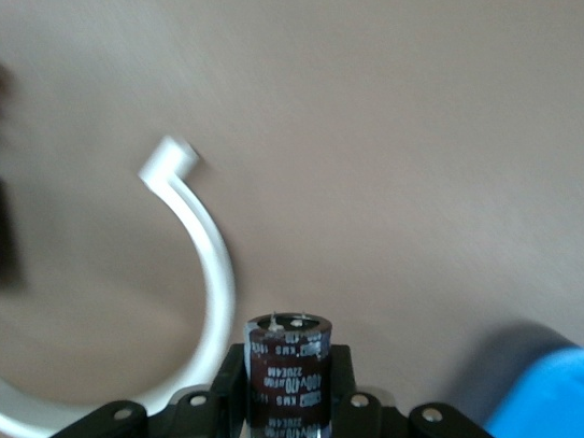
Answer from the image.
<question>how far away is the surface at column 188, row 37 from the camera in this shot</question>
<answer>22.5 cm</answer>
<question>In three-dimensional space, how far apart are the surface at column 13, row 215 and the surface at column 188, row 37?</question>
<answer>13.7 cm</answer>
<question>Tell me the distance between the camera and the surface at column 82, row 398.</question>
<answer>25.0 cm</answer>
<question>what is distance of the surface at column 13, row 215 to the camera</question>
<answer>23.6 cm</answer>
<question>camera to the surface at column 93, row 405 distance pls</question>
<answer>25.0 cm</answer>
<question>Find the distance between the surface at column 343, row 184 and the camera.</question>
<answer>23.4 cm</answer>
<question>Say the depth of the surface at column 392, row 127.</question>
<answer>23.0 cm</answer>
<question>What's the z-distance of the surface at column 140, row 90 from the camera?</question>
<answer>22.8 cm</answer>
